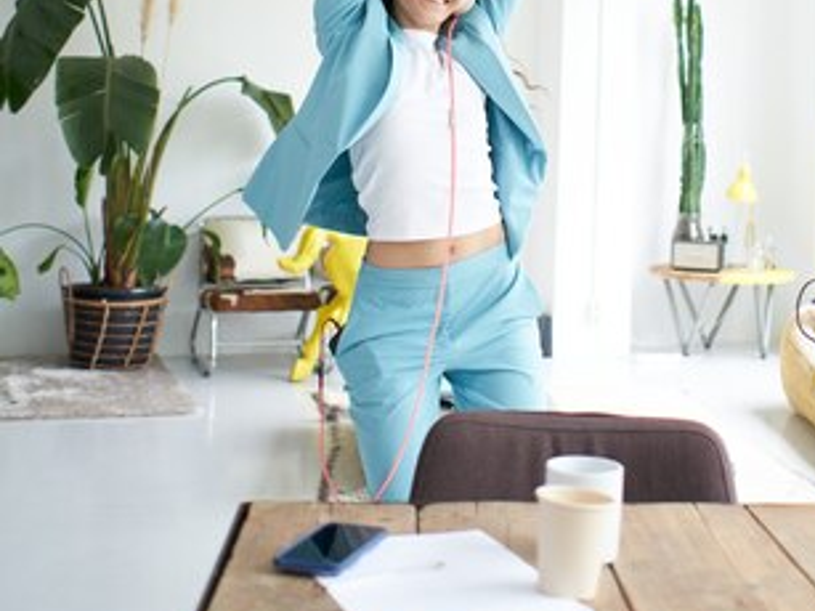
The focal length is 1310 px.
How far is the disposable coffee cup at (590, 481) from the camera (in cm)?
127.5
